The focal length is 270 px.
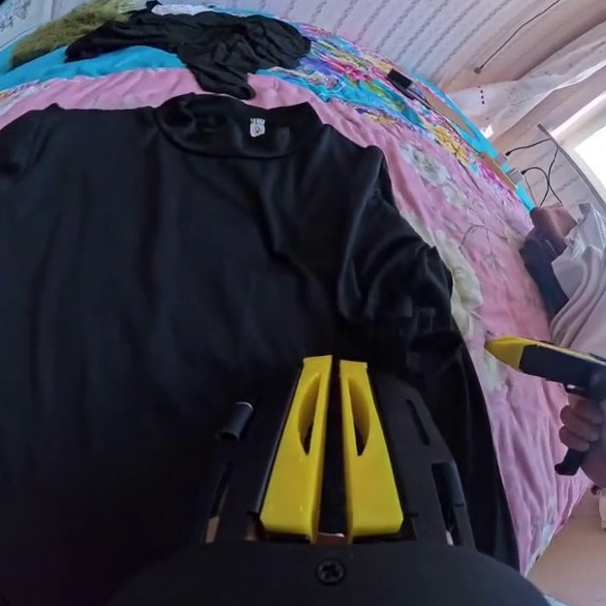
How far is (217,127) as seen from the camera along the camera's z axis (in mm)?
300

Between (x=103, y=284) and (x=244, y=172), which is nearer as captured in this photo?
(x=103, y=284)

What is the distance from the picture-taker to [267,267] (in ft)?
0.833

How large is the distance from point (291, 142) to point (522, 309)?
0.507 meters

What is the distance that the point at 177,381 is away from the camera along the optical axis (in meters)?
0.176

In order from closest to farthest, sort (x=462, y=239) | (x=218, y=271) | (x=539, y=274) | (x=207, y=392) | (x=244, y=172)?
(x=207, y=392)
(x=218, y=271)
(x=244, y=172)
(x=462, y=239)
(x=539, y=274)

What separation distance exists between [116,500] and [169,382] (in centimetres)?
8.9

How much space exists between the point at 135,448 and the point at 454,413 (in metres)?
0.285

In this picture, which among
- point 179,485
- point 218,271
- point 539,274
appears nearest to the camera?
point 179,485

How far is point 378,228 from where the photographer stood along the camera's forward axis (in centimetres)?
32.3

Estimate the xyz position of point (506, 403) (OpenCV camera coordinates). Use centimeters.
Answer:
(27.8, 12.8, 28.6)

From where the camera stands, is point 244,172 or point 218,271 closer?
point 218,271

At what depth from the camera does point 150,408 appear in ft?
0.526

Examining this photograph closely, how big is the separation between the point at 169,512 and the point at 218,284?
174 mm

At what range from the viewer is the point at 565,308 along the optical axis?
1.388 feet

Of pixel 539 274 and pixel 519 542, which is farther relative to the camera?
pixel 539 274

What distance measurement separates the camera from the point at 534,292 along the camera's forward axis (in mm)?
508

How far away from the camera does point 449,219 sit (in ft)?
1.454

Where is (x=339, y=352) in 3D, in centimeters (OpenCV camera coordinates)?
(3.2, 4.3, 23.7)

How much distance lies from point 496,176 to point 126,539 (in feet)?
4.591

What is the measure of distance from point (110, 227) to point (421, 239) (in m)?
0.340

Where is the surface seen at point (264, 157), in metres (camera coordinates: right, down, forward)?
(-0.050, -0.177, 0.313)

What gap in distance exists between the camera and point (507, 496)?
222 millimetres
